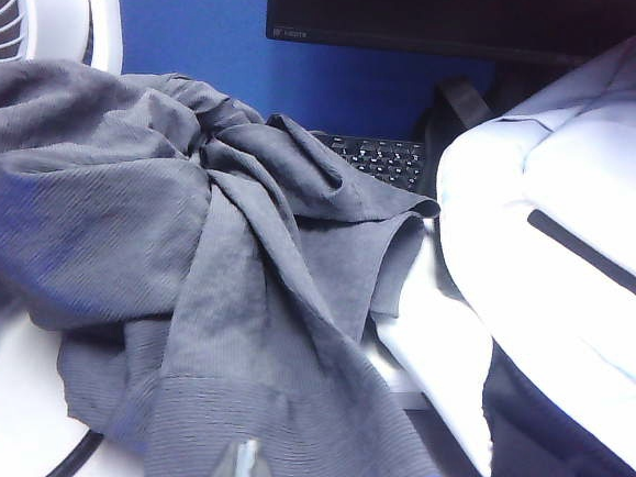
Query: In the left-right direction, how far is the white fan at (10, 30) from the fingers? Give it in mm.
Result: left: 192
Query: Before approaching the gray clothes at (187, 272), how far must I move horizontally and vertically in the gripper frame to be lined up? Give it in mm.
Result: left: 47 / down: 55
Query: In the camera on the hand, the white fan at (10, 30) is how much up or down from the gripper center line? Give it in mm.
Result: up: 44
